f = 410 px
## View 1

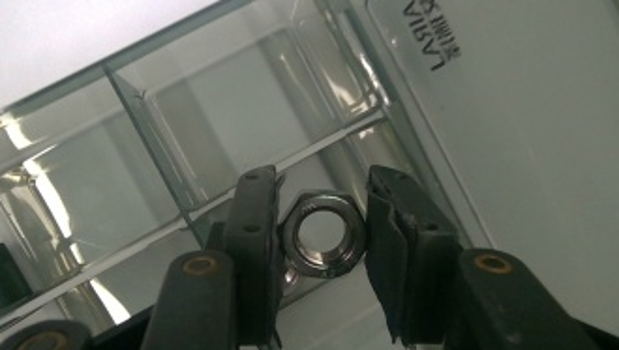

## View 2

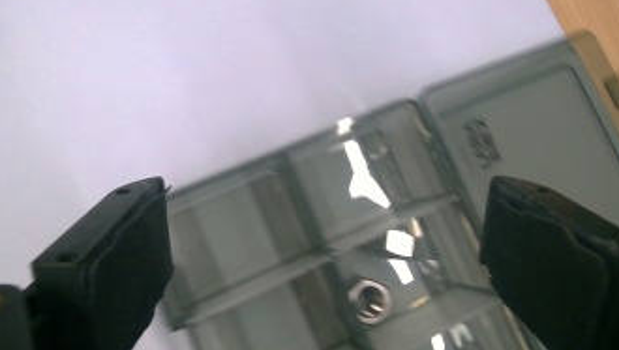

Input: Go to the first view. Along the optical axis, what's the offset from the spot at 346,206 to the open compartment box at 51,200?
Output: approximately 0.052 metres
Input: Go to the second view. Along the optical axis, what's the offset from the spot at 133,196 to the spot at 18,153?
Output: approximately 0.107 metres
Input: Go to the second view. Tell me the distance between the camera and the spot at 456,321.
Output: approximately 0.210 metres
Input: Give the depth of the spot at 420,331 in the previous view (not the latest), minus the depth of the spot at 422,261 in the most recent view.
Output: -0.143 metres
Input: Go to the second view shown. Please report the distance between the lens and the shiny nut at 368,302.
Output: approximately 0.208 metres
